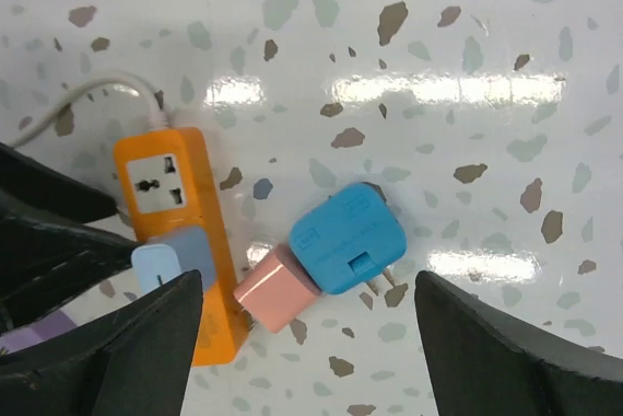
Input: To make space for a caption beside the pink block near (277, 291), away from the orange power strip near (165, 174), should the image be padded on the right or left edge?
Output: right
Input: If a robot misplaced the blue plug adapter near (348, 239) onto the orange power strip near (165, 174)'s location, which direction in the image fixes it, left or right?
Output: right
